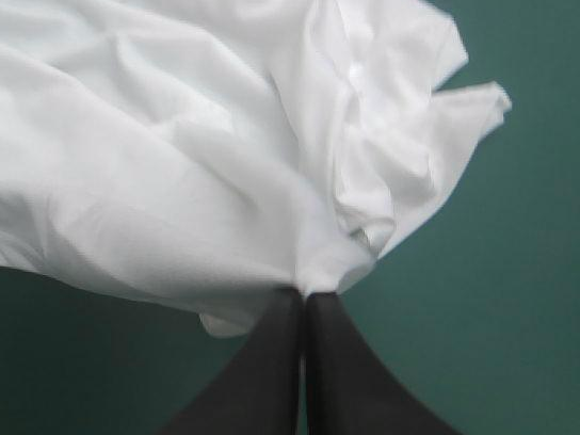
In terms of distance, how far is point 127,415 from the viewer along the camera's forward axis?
29.0 cm

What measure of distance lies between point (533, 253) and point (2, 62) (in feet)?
1.006

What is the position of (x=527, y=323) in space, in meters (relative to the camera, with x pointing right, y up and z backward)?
(0.137, -0.061, -0.309)

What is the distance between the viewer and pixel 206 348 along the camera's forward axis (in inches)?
11.64

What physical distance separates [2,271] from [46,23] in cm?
13.6

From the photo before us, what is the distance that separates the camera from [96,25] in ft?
0.889

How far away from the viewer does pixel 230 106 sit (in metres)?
0.274

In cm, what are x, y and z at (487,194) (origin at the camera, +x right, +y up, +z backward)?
(12.1, 1.4, -32.2)

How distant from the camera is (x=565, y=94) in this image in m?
0.334

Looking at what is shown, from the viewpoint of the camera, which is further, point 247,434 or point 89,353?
point 89,353

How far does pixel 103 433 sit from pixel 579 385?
26.3cm

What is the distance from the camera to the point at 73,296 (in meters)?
0.297

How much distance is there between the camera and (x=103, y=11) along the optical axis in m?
0.269

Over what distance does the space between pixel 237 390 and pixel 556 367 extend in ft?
0.930

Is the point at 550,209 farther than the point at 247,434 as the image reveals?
Yes

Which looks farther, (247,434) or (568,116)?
(568,116)

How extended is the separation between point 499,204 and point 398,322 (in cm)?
9.6

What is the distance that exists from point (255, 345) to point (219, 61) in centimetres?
20.9

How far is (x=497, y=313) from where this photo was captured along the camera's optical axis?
0.310 meters

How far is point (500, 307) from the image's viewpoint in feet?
1.018

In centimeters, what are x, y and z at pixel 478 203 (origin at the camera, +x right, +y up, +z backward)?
(11.5, 0.9, -32.1)
